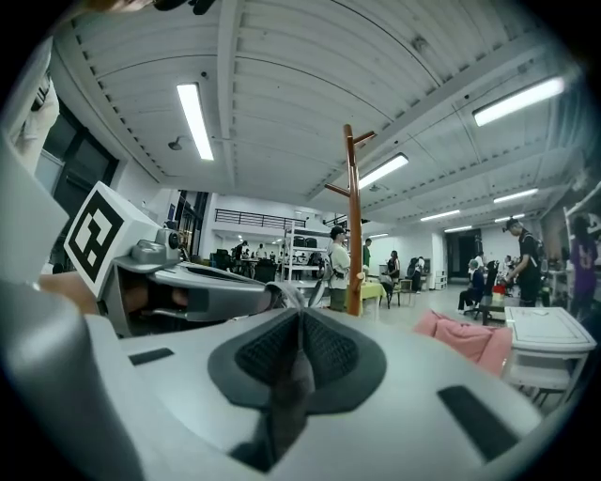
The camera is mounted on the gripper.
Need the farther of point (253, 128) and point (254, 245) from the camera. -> point (254, 245)
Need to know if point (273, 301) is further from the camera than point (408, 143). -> No
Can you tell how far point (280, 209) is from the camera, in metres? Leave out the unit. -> 4.8
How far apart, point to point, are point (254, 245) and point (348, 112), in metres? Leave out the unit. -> 4.4
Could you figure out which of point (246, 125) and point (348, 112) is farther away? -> point (246, 125)
